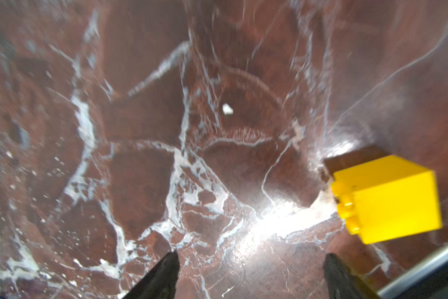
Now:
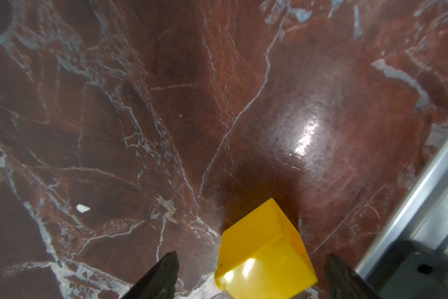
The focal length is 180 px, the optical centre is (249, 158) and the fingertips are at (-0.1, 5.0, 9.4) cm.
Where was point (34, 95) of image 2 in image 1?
out of view
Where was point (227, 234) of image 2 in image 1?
[343, 173]
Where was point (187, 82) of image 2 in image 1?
[370, 25]
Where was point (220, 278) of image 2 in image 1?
[355, 193]
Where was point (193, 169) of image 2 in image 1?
[336, 105]
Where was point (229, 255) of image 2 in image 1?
[362, 180]
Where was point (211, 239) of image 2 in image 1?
[319, 176]
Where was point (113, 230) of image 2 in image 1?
[242, 137]
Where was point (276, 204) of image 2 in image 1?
[399, 160]
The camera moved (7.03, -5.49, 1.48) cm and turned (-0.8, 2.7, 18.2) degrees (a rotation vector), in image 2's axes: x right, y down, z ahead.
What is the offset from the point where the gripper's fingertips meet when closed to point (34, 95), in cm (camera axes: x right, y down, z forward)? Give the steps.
In image 1: out of view, so can't triangulate
Estimated depth ≈ 9.1 cm
Right of the camera ≈ -10.9 cm
Down from the camera ≈ -3.0 cm
From the fingertips = (right, down, depth) - fingertips = (-10.9, -3.0, 9.1) - (-0.1, 5.0, 9.4) = (-10.8, -8.0, -0.3) cm
Between the fingers? no
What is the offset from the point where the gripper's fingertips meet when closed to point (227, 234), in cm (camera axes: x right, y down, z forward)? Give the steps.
In image 1: (343, 173)
Lens distortion: small
Without the rotation = (343, 173) rotated by (0.8, -2.7, -18.2) degrees = (332, 142)
Parallax in x = 332 - 227 = 105 px
Pixels from centre = 332 - 249 = 83 px
Depth = (focal length × move right - pixels from centre × move ahead) / parallax = (180 × 7.03 - 83 × 1.48) / 105 = (1265.4 - 122.84) / 105 = 1142.56 / 105 = 10.9 cm
Right of the camera ≈ -1.3 cm
Down from the camera ≈ 4.4 cm
From the fingertips = (right, down, depth) - fingertips = (-1.3, 4.4, 10.9) - (-0.1, 5.0, 9.4) = (-1.2, -0.6, 1.5) cm
Between the fingers? no
